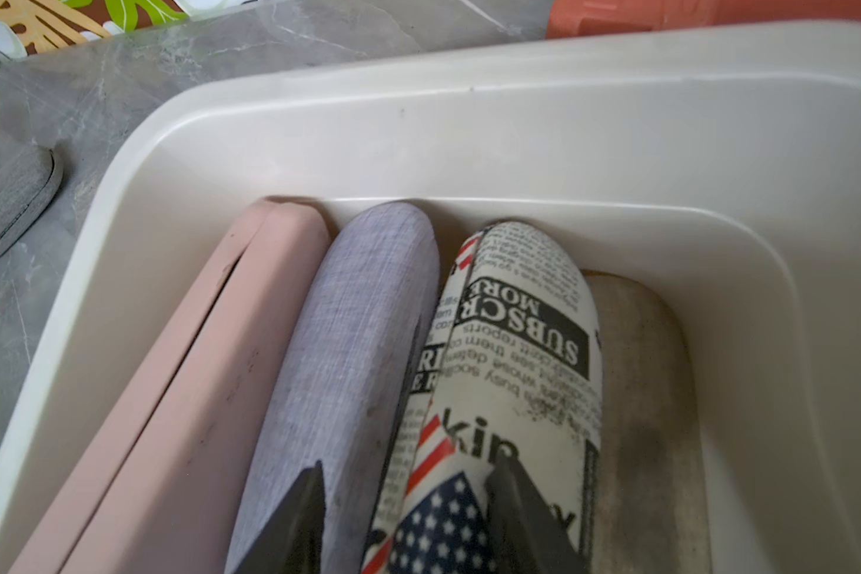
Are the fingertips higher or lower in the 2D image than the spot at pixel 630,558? Higher.
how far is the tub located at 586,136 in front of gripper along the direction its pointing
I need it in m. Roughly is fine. 0.05 meters.
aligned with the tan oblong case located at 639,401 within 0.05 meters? No.
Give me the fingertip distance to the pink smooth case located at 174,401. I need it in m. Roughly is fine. 0.07 meters.
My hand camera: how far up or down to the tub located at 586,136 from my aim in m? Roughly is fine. Up 0.07 meters.
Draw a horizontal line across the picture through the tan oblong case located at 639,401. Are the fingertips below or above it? Below.
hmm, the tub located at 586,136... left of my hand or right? Right.
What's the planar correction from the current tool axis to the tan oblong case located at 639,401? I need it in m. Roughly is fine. Right 0.09 meters, down 0.02 meters.
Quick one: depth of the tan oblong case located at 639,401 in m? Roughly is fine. 0.15 meters.
